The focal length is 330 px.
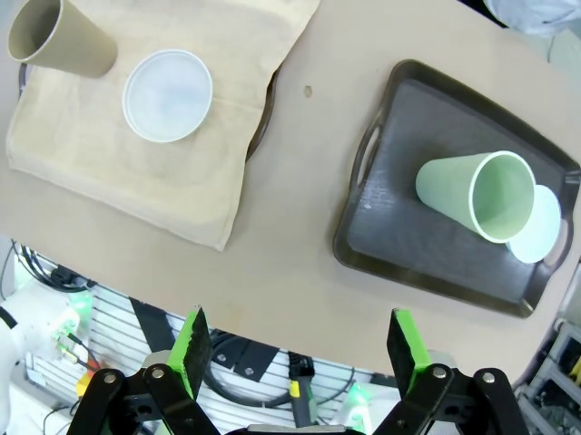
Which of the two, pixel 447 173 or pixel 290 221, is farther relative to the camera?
pixel 290 221

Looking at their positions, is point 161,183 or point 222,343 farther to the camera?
point 222,343

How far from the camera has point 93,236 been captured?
1.430 feet

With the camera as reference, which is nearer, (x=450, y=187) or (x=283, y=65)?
(x=450, y=187)

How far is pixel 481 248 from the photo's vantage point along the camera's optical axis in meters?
0.448

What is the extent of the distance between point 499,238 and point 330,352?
30.7cm

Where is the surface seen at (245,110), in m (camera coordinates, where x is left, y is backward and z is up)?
(0.058, -0.396, 0.145)

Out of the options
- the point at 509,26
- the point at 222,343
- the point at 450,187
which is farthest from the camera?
the point at 222,343

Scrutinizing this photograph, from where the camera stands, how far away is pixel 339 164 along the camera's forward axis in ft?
1.393

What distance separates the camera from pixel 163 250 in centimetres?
44.3

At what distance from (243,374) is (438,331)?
39.6 cm

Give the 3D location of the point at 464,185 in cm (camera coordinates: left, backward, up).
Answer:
(-16.0, -27.6, 3.7)

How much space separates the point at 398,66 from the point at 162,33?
0.319m

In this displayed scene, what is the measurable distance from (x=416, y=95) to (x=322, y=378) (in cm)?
57.7

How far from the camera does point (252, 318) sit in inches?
18.31

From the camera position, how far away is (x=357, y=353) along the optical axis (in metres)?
0.482

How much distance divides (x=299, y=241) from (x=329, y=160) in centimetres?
11.5

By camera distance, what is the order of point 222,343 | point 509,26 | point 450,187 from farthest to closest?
point 222,343 → point 509,26 → point 450,187

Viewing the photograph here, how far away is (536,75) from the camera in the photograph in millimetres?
398

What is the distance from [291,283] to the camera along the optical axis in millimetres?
455

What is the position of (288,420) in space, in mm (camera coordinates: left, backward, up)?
(7, -656, -444)

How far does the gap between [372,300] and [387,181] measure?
0.565 feet

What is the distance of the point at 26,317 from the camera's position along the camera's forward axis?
46.8cm
